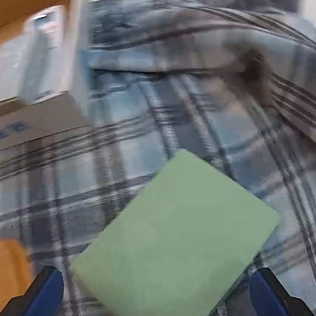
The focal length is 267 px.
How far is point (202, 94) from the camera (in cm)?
16.3
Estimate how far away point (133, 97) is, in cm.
17.2
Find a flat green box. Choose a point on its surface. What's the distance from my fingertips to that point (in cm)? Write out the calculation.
Where the fingertips would meet: at (156, 270), depth ≈ 12.9 cm
Flat green box: at (177, 246), depth ≈ 13.1 cm
Forward = object depth − fingertip depth = 13.1 − 12.9 = 0.2 cm
Right of the fingertips ≈ 1.1 cm
Down from the fingertips ≈ -1.2 cm
Total distance = √(forward² + right² + down²) = √(0.2² + 1.1² + (-1.2)²) = 1.6 cm
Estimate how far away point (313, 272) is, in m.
0.12
